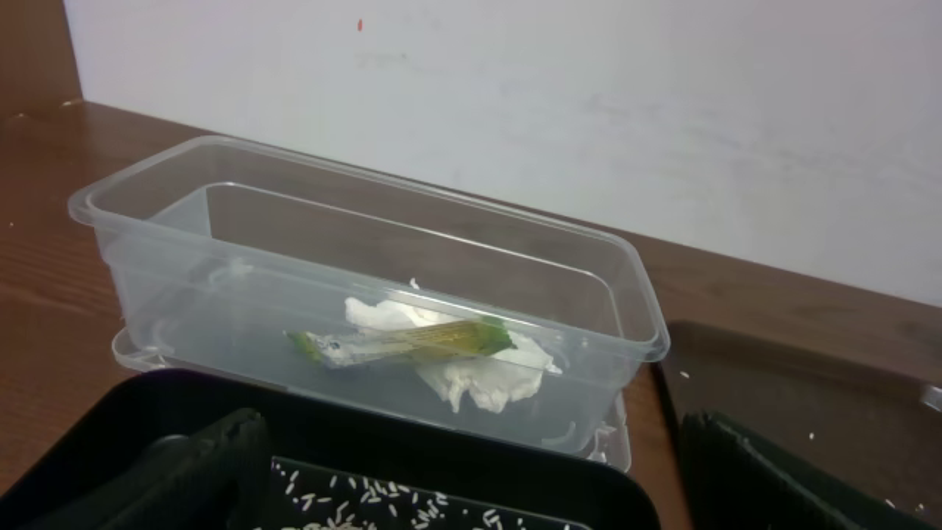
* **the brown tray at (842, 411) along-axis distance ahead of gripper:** 0.23 m
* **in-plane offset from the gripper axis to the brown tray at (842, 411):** Right by 0.31 m, down by 0.21 m
